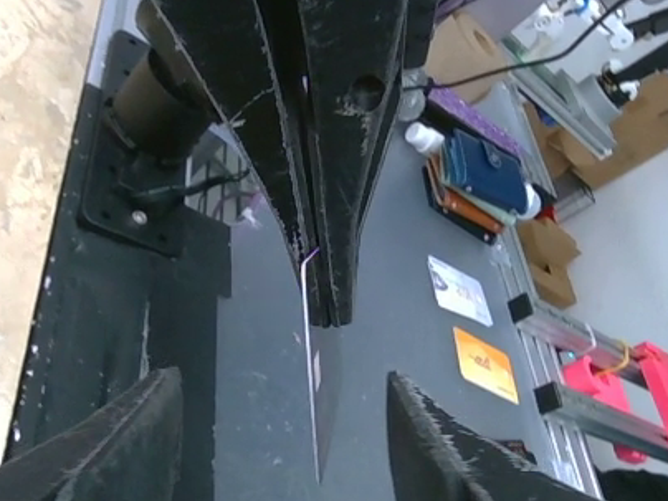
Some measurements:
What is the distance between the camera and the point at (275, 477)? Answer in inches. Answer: 15.2 in
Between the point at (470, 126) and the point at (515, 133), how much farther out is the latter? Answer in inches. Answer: 11.1 in
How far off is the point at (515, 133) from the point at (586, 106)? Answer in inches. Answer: 17.3 in
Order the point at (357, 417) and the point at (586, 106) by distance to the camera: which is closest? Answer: the point at (357, 417)
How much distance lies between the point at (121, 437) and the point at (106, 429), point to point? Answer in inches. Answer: 0.2 in
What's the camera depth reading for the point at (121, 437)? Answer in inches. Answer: 3.9 in
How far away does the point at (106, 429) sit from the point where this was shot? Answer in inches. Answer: 4.1 in
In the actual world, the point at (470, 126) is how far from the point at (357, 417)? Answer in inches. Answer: 18.6 in
